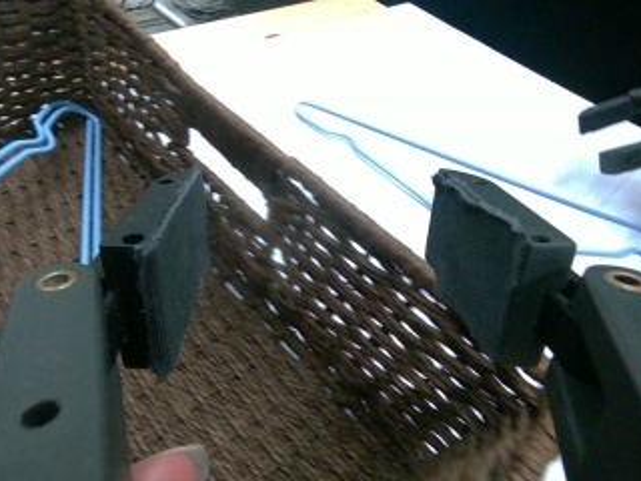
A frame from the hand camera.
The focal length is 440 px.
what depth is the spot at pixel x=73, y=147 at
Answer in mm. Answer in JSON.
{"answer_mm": 328}
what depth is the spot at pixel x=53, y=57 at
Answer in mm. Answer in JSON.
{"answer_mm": 312}
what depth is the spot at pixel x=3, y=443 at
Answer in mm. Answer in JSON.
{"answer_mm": 45}
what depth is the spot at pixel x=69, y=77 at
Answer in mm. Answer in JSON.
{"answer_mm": 330}
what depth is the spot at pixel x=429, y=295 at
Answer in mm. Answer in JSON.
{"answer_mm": 175}
